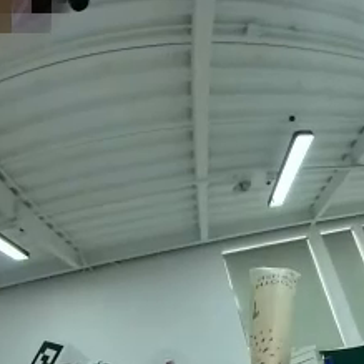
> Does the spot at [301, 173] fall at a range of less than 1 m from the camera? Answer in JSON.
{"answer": false}
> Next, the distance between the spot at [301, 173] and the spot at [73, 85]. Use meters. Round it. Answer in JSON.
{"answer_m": 2.6}
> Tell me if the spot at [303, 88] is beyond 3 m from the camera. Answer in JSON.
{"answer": false}
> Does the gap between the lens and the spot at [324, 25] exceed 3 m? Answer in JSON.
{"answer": false}
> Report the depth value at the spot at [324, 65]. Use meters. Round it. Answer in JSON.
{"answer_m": 1.9}
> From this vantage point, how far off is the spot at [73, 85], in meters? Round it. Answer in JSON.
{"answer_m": 1.9}
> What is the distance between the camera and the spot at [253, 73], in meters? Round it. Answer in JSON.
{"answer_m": 2.0}
